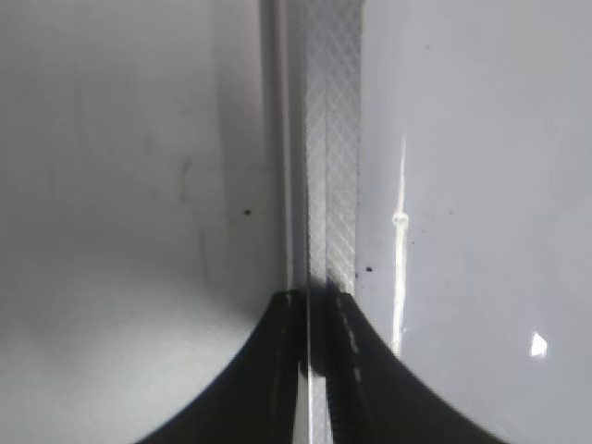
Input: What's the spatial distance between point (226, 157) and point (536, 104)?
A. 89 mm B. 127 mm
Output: A.
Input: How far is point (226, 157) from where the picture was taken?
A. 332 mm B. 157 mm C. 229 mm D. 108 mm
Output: D.
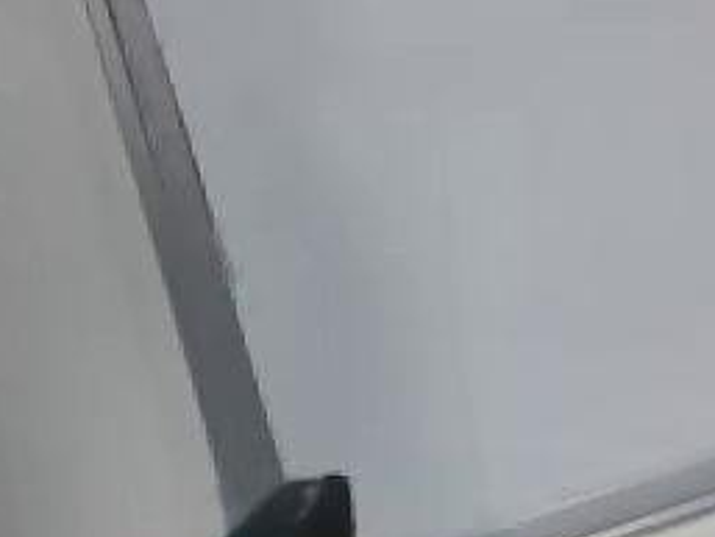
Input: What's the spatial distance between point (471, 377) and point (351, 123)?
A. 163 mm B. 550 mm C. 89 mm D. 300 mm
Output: C.
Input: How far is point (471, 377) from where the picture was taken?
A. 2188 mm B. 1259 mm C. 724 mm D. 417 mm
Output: D.
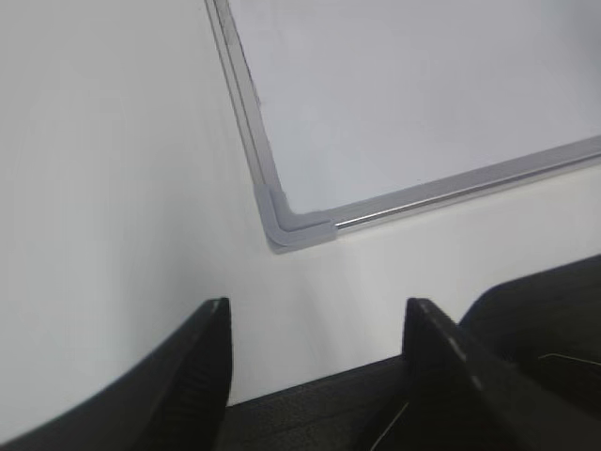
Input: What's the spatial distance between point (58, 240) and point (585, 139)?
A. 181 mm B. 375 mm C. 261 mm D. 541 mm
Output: B.
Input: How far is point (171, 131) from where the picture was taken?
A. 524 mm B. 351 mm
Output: B.
